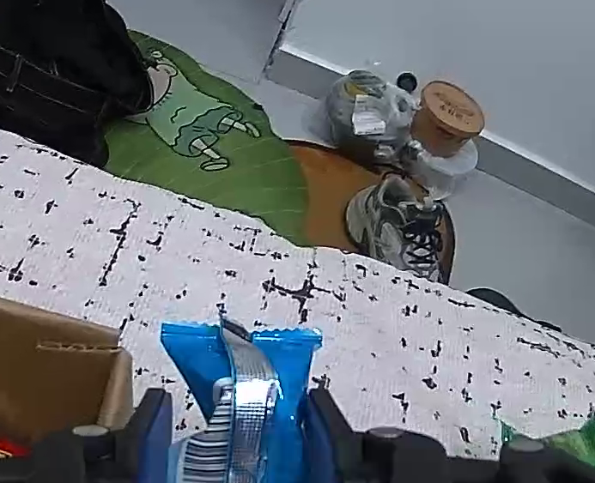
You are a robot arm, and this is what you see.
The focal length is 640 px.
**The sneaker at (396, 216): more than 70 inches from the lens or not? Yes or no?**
No.

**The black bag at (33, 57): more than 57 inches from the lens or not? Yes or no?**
No.

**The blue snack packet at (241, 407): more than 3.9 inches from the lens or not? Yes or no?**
Yes.

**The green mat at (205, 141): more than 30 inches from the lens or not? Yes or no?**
Yes.

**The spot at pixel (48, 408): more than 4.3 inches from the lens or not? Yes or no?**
Yes.

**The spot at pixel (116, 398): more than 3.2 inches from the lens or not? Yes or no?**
Yes.

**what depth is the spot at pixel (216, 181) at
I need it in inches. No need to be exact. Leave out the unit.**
42

